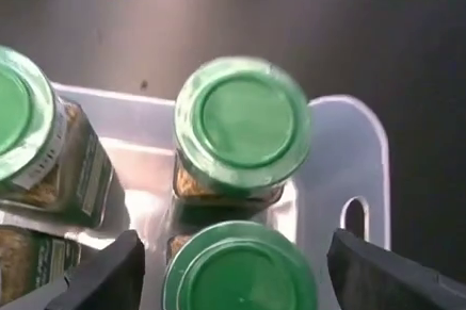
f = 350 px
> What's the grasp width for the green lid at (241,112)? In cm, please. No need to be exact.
~4 cm
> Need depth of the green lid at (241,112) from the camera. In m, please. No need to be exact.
~0.10 m
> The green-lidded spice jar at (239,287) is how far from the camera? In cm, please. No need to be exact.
~9 cm
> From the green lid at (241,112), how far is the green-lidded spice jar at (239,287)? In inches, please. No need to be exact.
~2 in
